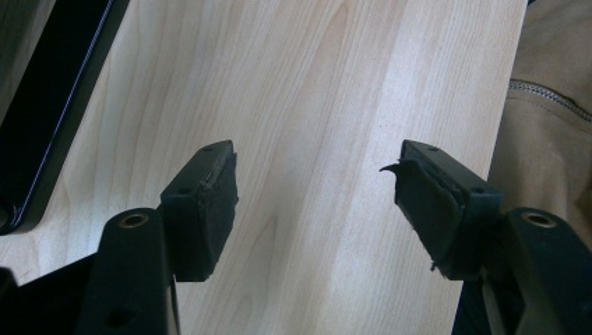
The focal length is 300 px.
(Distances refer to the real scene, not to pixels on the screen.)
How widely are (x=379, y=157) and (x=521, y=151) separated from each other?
0.318 ft

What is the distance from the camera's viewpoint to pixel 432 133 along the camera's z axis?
195 millimetres

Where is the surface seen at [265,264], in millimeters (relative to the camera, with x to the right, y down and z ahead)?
(-18, 57, 178)

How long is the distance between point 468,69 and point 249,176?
0.528ft

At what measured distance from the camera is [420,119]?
195mm

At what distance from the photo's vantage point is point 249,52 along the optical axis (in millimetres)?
187

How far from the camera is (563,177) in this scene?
7.54 inches

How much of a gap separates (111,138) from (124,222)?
12.7 centimetres

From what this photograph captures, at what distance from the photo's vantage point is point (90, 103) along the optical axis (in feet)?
0.580

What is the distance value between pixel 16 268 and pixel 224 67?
162 mm

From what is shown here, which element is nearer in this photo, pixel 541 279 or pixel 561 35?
pixel 541 279

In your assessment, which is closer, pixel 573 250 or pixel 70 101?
pixel 573 250

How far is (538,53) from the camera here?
0.216 meters

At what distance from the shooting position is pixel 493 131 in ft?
0.653

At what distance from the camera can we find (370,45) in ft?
0.641

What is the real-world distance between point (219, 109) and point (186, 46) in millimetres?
44

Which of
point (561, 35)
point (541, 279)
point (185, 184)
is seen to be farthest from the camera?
point (561, 35)

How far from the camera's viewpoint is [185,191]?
0.076 metres

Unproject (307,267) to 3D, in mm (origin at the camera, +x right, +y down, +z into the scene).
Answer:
(7, 59, 180)

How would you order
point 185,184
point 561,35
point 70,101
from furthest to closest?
1. point 561,35
2. point 70,101
3. point 185,184

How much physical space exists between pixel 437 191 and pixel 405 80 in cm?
13.3

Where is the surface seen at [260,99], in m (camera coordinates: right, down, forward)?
(-0.022, -0.042, 0.186)

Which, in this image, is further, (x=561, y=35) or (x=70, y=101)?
(x=561, y=35)
